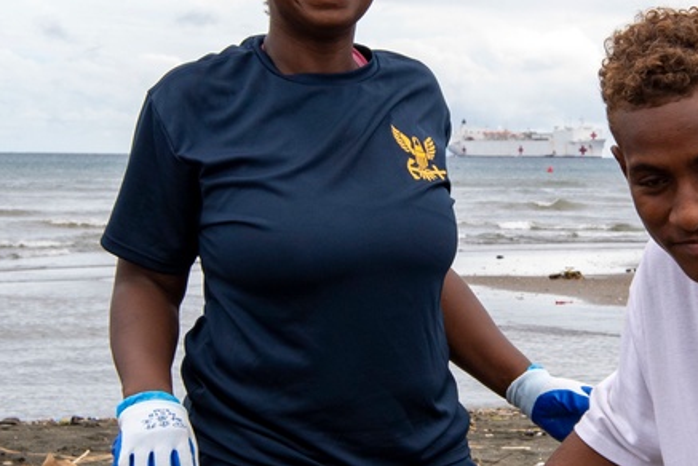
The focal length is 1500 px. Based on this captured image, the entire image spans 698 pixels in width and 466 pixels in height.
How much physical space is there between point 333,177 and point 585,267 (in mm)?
16989

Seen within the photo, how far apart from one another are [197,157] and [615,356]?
883cm

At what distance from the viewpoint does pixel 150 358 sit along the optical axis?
2399mm

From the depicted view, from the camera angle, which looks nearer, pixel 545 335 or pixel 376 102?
pixel 376 102

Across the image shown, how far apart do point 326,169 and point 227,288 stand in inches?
9.1

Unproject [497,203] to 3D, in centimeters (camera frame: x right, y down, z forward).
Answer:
(356, -72, 3591)

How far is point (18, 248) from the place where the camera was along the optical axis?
2243 centimetres

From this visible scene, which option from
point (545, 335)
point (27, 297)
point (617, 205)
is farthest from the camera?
point (617, 205)

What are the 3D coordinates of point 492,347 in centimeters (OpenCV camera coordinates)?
(25, 20, 264)

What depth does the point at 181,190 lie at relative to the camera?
2.30 meters

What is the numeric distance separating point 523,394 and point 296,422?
54cm

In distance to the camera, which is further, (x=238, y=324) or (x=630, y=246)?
(x=630, y=246)

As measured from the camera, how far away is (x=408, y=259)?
7.42ft

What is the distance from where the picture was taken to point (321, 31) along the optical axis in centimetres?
235

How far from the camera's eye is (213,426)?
231cm

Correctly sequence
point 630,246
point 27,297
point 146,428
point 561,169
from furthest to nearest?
point 561,169 > point 630,246 > point 27,297 > point 146,428

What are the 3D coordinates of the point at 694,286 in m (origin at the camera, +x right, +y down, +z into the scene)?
(0.42, 0.06, 1.80)

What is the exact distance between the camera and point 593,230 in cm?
2663

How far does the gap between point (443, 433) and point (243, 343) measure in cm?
36

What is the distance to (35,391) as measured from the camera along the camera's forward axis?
1009 cm

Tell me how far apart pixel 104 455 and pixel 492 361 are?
4.93 meters

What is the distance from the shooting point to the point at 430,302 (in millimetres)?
2343

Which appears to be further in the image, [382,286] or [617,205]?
[617,205]
